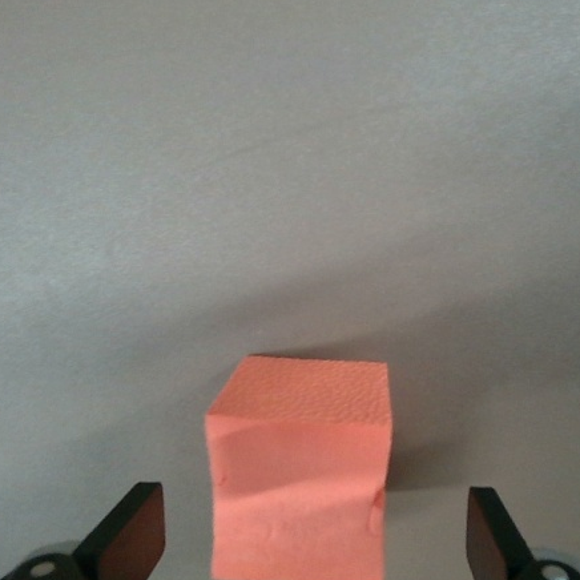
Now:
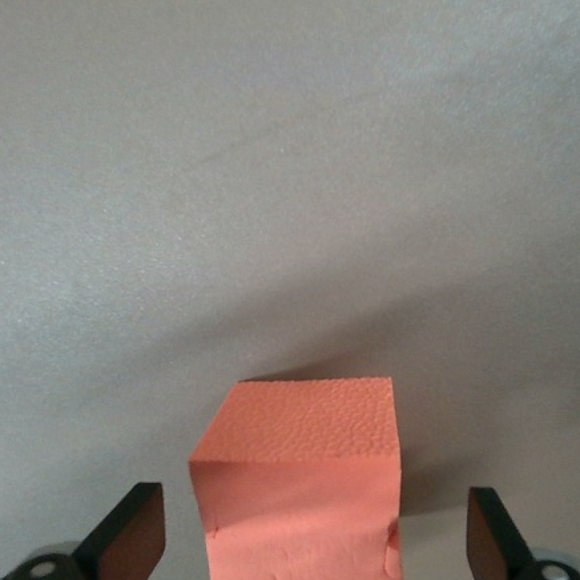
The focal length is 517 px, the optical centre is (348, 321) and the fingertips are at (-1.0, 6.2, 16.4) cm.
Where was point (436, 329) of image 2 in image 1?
[431, 323]
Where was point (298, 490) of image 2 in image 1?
[299, 450]
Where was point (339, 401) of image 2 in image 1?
[340, 378]
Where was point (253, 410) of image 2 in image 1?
[262, 379]
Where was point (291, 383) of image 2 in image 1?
[297, 360]
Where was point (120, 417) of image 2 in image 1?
[135, 379]
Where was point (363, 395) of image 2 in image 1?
[361, 376]
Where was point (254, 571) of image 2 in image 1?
[253, 519]
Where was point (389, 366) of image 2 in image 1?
[385, 353]
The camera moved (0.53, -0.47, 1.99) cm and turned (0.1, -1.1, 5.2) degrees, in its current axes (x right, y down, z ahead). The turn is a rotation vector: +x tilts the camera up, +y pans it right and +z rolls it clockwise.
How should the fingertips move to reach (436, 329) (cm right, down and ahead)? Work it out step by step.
Match in image 1: (431, 323)
Lens distortion: small
With the camera's turn undone = (431, 323) rotated by (-0.1, 1.1, -5.2) degrees = (441, 316)
Shift in y = 316 − 329 = -13 px
Pixels from centre = 316 − 321 = -5 px
Depth = (focal length × move down − pixels from centre × move ahead) ÷ shift = (517 × (-0.47) − (-5) × 1.99) ÷ (-13) = (-242.99 − (-9.95)) ÷ (-13) = -233.04 ÷ (-13) = 17.9 cm
Right of the camera = (x − centre x) × depth ÷ focal length = (436 − 348) × 17.9 ÷ 517 = 3.0 cm
Down from the camera = (y − centre y) × depth ÷ focal length = (329 − 321) × 17.9 ÷ 517 = 0.3 cm
From the fingertips = (right, down, depth) − fingertips = (3.0, 0.3, 17.9) − (-1.0, 6.2, 16.4) = (4.0, -5.9, 1.5) cm
If I closed now, would that point be between the fingertips? no
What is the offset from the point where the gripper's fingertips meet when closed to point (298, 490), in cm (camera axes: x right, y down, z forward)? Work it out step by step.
Match in image 1: (299, 450)
Lens distortion: small
With the camera's turn undone = (299, 450) rotated by (-0.1, 1.1, -5.2) degrees = (321, 454)
Shift in y = 454 − 490 = -36 px
Pixels from centre = 454 − 321 = 133 px
Depth = (focal length × move down − pixels from centre × move ahead) ÷ shift = (517 × (-0.47) − 133 × 1.99) ÷ (-36) = (-242.99 − 264.67) ÷ (-36) = -507.66 ÷ (-36) = 14.1 cm
Right of the camera = (x − centre x) × depth ÷ focal length = (298 − 348) × 14.1 ÷ 517 = -1.4 cm
Down from the camera = (y − centre y) × depth ÷ focal length = (490 − 321) × 14.1 ÷ 517 = 4.6 cm
From the fingertips = (right, down, depth) − fingertips = (-1.4, 4.6, 14.1) − (-1.0, 6.2, 16.4) = (-0.4, -1.6, -2.3) cm
If I closed now, would that point be between the fingertips? maybe
